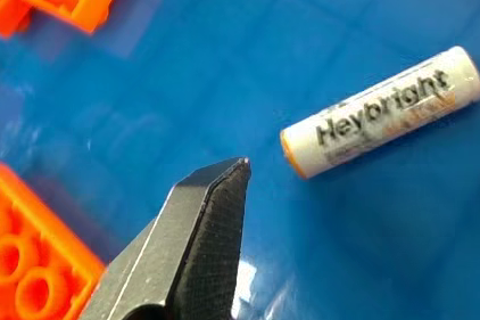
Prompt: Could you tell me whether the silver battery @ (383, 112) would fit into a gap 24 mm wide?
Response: Yes.

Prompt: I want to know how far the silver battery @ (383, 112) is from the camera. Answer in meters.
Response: It's 0.107 m away.

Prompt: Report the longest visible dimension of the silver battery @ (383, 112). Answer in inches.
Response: Best guess, 1.9 in.

